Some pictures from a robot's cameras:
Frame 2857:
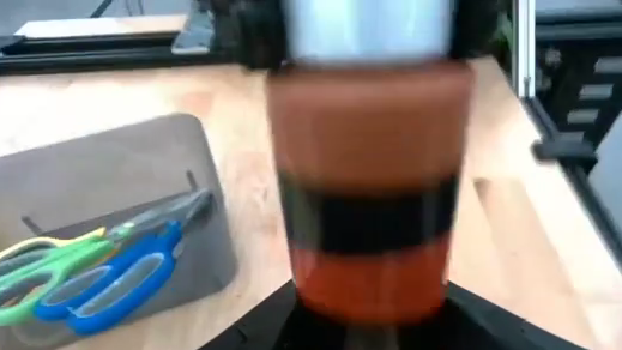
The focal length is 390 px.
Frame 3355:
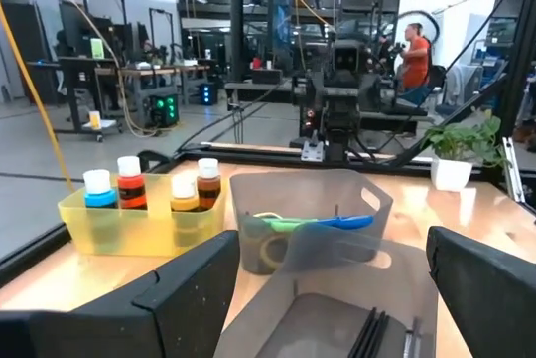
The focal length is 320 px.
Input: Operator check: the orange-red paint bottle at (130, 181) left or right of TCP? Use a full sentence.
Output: With respect to the fingers, the orange-red paint bottle at (130, 181) is located on the left.
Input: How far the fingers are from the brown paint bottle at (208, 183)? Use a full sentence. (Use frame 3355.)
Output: The straight-line distance between the gripper tips and the brown paint bottle at (208, 183) is 37 centimetres.
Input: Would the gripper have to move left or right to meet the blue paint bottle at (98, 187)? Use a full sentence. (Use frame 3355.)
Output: With respect to the fingers, the blue paint bottle at (98, 187) is located on the left.
